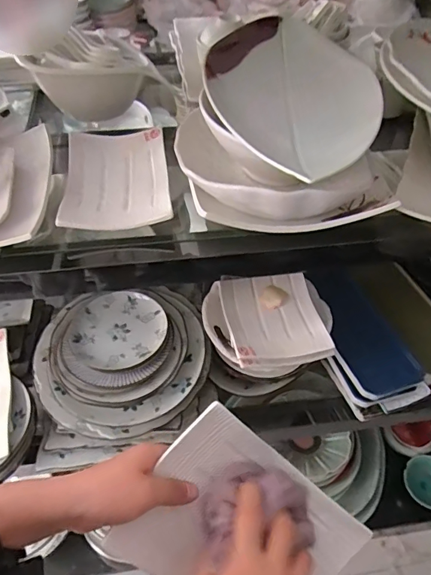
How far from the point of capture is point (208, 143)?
0.657 metres

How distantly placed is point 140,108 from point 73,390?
0.693 metres

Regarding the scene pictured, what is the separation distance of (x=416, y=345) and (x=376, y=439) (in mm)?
447

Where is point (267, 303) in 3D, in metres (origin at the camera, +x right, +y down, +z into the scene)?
(0.084, 0.027, 0.722)

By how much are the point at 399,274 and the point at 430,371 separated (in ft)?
0.577

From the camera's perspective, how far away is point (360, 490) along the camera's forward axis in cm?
111.7

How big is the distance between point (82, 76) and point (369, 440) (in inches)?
39.91

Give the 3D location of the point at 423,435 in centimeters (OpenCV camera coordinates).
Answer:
(57.3, 40.8, 123.6)

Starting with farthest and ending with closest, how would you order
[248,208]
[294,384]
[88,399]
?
[294,384]
[88,399]
[248,208]

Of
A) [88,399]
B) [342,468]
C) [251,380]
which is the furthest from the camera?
[342,468]

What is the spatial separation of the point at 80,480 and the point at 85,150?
0.506 metres

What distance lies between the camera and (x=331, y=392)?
848 mm

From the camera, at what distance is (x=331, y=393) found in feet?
2.783

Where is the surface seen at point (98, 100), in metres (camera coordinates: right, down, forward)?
(-0.205, -0.326, 0.785)

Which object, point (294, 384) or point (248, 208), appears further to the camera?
point (294, 384)

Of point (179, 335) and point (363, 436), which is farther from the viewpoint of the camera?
point (363, 436)

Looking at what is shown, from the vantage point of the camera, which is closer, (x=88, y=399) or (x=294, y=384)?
(x=88, y=399)

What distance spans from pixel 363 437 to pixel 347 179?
2.615 ft

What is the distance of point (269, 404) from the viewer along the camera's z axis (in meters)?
0.861

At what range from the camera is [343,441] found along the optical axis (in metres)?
1.090

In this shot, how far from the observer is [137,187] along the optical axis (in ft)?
2.143

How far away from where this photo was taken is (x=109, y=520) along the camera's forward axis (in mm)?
343

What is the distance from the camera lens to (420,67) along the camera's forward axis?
2.091 feet
